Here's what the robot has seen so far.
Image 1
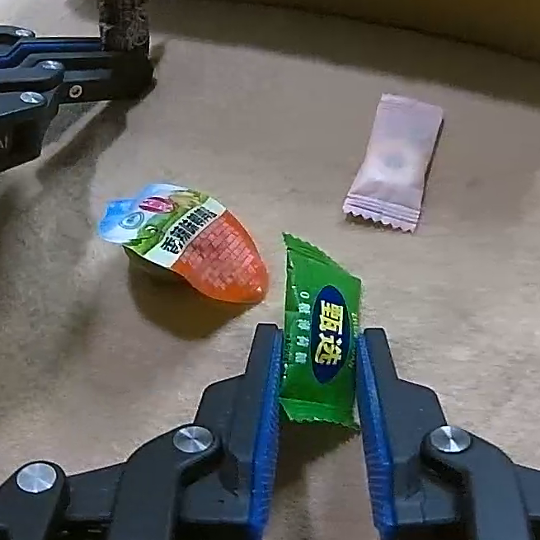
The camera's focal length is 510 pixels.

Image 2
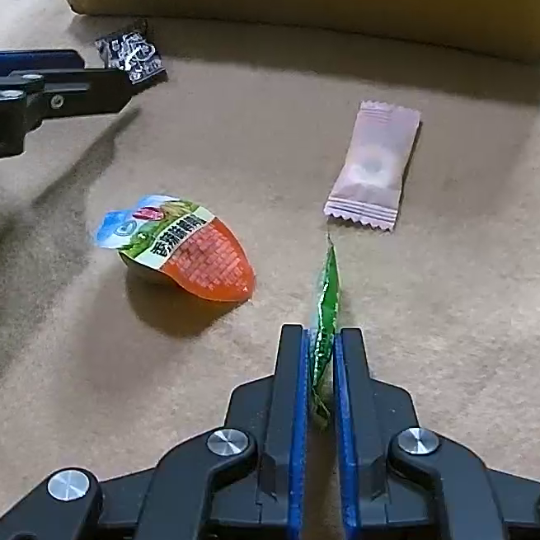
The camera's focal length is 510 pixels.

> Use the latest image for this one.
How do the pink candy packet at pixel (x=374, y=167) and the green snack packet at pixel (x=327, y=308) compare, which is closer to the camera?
The green snack packet
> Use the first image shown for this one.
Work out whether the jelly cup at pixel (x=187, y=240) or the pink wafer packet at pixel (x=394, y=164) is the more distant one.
The pink wafer packet
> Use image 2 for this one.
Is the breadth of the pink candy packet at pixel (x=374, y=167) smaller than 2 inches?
Yes
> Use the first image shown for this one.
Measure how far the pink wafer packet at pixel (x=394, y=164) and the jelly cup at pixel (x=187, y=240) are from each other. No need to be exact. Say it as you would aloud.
Three inches
